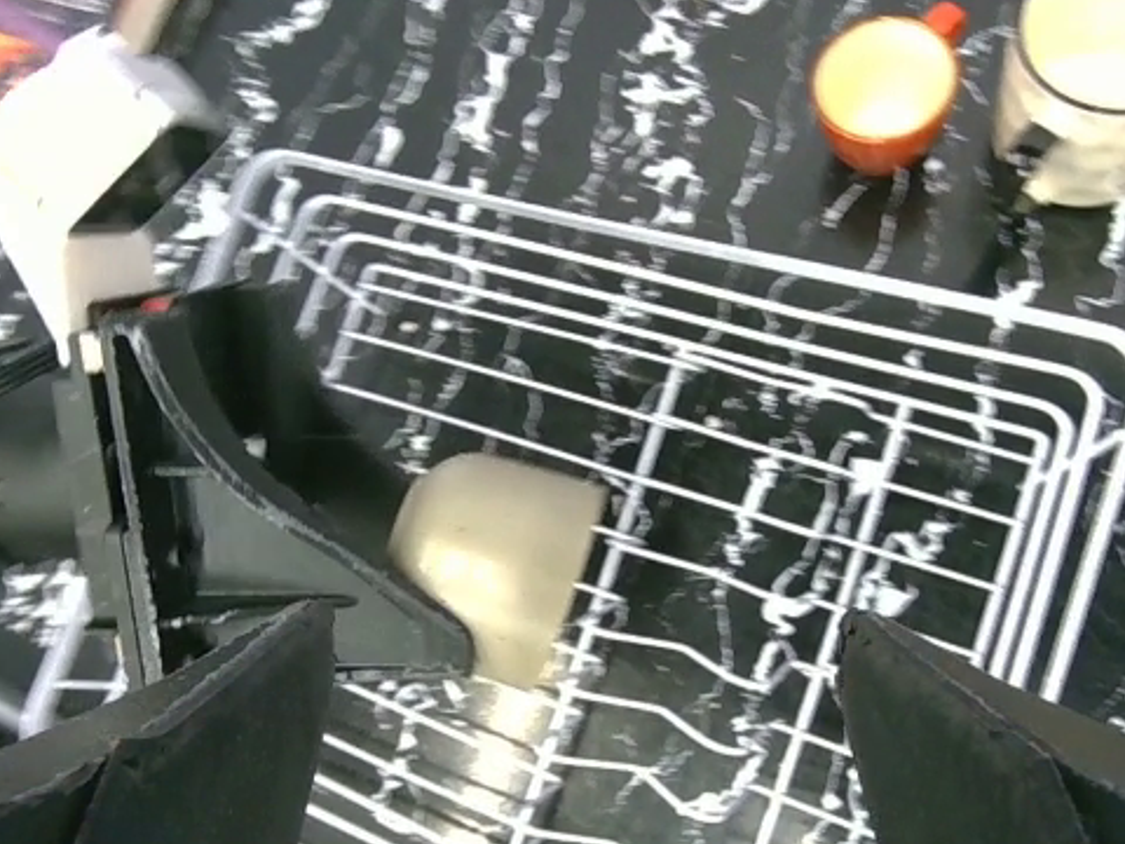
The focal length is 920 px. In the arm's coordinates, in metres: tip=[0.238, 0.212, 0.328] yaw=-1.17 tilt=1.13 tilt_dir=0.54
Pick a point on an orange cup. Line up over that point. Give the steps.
Orange cup: at (887, 80)
Going straight down, the gripper lands at: (776, 701)
Error right in the picture ≈ 0.073 m
Error up in the picture ≈ 0.280 m
Picture right, in the arm's axes = (cos(yaw), sin(yaw)) = (cos(-1.17), sin(-1.17)) = (0.390, -0.921)
Picture up, in the arm's axes = (-sin(yaw), cos(yaw)) = (0.921, 0.390)
Move = error right * picture right + error up * picture up = 0.073 * (0.390, -0.921) + 0.280 * (0.921, 0.390) = (0.286, 0.042) m
Target = tip + move = (0.238, 0.212) + (0.286, 0.042) = (0.524, 0.254) m
Distance to move = sqrt(0.286^2 + 0.042^2) = 0.289 m
Already lined up (within 0.02 m)? 0.289 >= 0.02, so no
